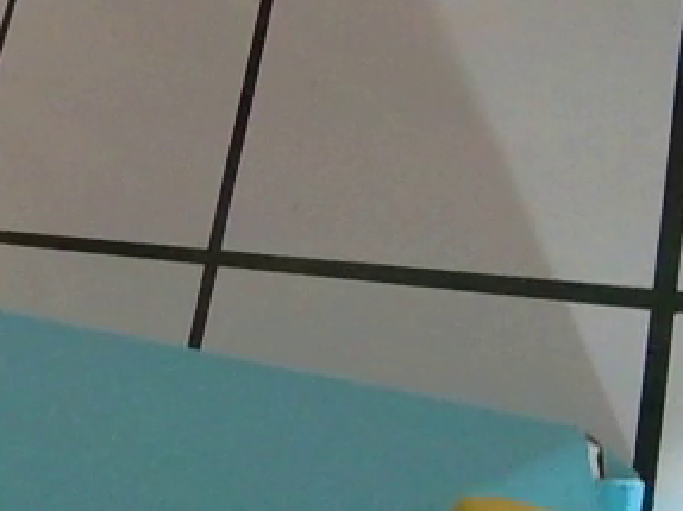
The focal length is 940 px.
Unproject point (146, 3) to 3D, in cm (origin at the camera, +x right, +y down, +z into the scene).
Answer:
(-5.5, -7.1, 25.7)

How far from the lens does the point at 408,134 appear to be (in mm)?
210

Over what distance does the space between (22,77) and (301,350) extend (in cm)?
13.3

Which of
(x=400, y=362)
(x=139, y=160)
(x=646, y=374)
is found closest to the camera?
(x=646, y=374)

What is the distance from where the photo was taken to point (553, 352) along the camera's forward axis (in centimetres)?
18.4

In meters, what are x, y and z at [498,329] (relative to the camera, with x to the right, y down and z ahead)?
(0.030, 0.014, 0.190)

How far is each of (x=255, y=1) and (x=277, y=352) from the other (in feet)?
0.301

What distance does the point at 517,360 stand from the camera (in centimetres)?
18.7

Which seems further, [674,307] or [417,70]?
[417,70]

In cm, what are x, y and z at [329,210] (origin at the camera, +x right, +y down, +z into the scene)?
(-0.3, -1.0, 21.3)

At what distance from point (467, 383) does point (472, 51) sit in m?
0.071

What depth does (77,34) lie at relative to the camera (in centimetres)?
26.7

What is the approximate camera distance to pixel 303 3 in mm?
232

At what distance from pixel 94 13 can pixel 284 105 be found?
3.10 inches

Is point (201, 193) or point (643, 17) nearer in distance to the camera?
point (643, 17)

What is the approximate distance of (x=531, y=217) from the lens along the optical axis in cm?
19.2

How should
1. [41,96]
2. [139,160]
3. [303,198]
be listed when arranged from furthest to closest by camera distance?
[41,96], [139,160], [303,198]

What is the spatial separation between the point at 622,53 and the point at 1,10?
0.193 meters

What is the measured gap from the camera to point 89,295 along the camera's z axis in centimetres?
24.0

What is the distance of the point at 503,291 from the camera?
0.192m

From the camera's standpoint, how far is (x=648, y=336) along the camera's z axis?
17.8 centimetres

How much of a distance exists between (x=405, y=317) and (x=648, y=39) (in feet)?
0.236

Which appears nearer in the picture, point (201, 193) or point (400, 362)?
point (400, 362)
